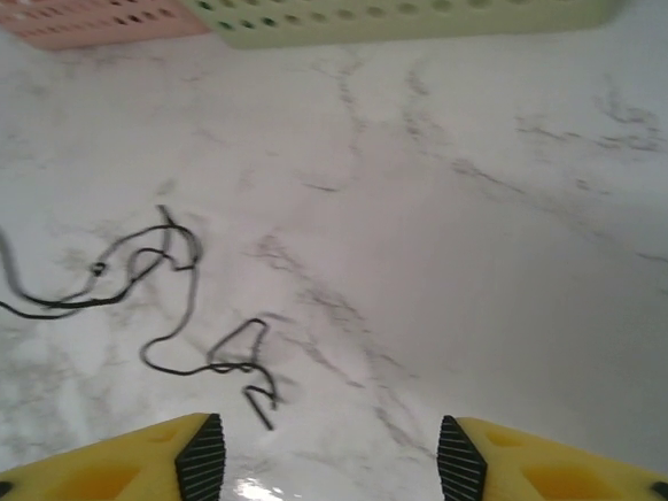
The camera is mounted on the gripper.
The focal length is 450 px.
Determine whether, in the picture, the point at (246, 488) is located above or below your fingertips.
Below.
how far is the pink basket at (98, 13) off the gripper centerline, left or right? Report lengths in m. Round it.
Left: 0.15m.
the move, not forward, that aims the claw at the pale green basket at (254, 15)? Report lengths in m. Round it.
Left: 0.04m, up: 0.09m.
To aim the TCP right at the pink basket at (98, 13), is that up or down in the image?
Up.
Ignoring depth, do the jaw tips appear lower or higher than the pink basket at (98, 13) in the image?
Lower.
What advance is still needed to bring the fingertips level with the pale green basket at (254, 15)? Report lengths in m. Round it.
0.18m.
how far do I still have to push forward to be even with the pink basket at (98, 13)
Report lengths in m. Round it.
0.25m.
